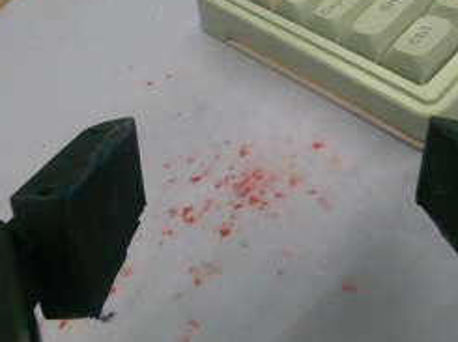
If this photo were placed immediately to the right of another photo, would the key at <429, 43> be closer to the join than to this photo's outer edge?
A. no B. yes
A
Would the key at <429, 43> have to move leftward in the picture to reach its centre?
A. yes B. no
A
